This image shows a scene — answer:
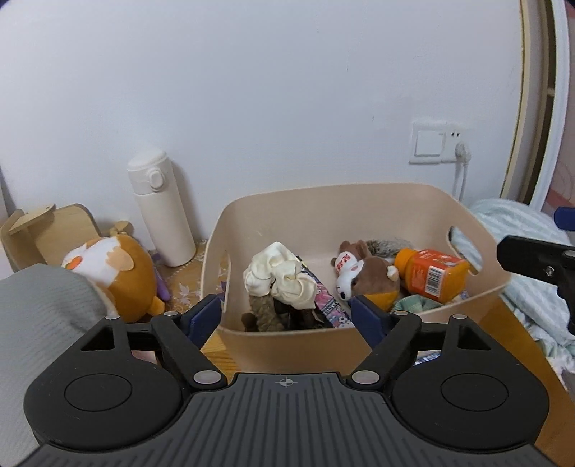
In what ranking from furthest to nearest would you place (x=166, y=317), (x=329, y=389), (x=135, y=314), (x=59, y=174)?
(x=59, y=174) > (x=135, y=314) > (x=166, y=317) > (x=329, y=389)

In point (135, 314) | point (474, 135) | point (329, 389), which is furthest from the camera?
point (474, 135)

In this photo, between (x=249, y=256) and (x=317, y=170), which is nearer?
(x=249, y=256)

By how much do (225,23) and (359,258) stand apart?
14.47 inches

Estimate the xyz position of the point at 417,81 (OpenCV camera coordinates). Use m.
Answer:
(0.233, -0.275, 0.381)

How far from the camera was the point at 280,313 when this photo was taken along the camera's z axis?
0.240 meters

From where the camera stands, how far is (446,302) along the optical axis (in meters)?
0.233

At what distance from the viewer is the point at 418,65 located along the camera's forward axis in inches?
14.29

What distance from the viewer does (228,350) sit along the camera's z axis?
0.206m

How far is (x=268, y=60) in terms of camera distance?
0.326 meters

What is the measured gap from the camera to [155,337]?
8.4cm

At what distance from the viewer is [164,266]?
0.414 meters

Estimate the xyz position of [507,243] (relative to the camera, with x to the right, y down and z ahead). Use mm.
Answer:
(124, 5, 113)

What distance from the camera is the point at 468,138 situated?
471 mm

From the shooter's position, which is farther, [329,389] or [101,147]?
[101,147]

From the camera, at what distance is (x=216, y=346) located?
0.964 feet

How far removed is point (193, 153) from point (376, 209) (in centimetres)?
28.3

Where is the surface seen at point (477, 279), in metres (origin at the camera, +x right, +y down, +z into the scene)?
(0.221, 0.051, 0.251)

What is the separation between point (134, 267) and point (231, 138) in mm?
233

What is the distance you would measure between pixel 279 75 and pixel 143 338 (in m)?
0.377

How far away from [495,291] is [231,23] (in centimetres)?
44.0

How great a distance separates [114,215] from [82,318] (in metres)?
0.279

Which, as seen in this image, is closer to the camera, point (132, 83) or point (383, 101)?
point (132, 83)
